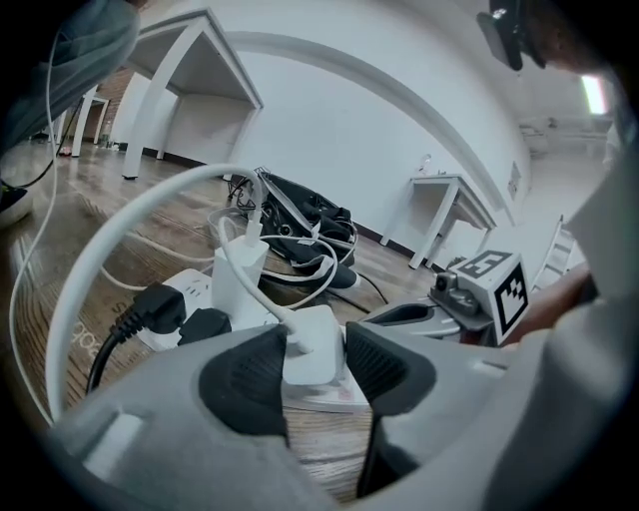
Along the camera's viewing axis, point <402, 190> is 1355mm out.
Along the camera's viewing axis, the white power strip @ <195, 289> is 124mm out.
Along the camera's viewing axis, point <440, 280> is 157mm out.
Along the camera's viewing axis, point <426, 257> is 1659mm out.
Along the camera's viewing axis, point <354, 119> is 1083mm out.
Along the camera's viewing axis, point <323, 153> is 1196mm out.
